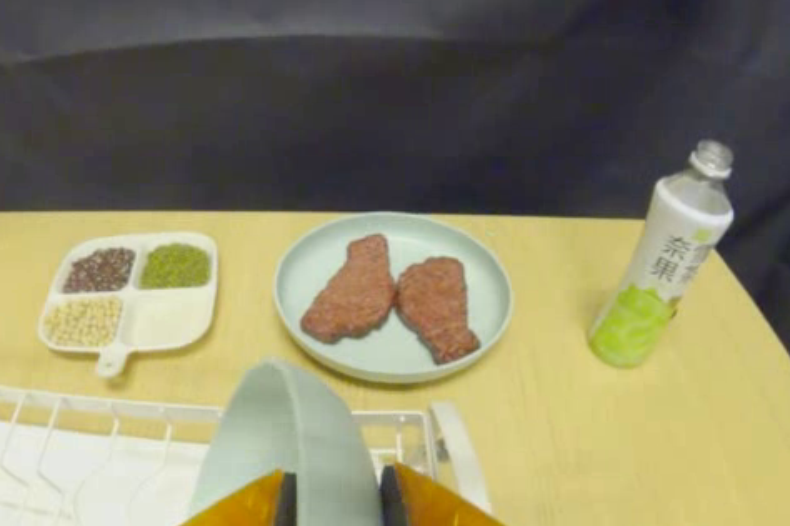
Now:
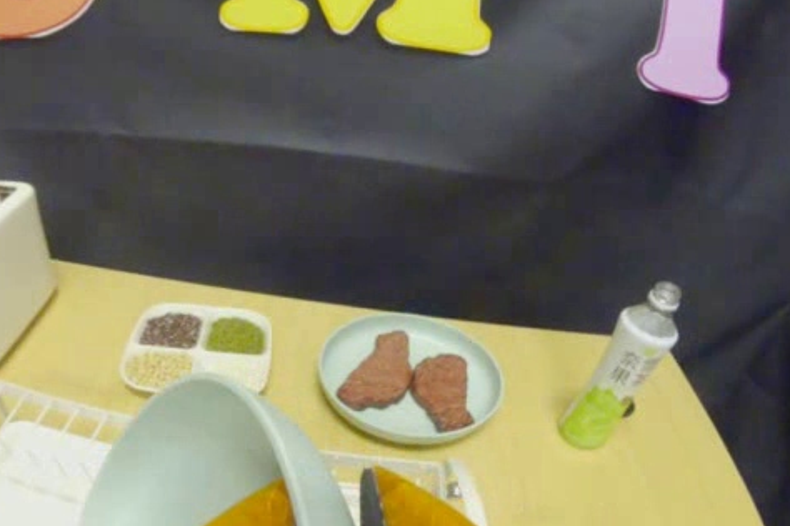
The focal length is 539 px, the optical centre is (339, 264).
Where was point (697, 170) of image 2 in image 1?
[705, 30]
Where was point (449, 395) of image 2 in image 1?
[445, 311]
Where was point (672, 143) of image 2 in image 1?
out of view
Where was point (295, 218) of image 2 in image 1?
[237, 121]
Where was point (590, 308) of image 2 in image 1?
[609, 188]
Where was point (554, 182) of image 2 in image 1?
[540, 47]
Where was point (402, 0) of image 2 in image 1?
out of view
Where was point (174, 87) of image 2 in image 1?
out of view
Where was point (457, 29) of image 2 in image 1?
out of view
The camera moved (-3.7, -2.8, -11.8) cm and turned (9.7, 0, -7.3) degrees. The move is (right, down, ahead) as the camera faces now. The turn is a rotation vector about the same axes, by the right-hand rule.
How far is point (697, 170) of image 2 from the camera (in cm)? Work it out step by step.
Same point in image 1: (705, 30)
Lens distortion: too large to triangulate
Estimated depth ≈ 64.8 cm
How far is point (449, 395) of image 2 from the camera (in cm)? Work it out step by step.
Same point in image 1: (445, 311)
Lens distortion: too large to triangulate
Estimated depth ≈ 52.3 cm
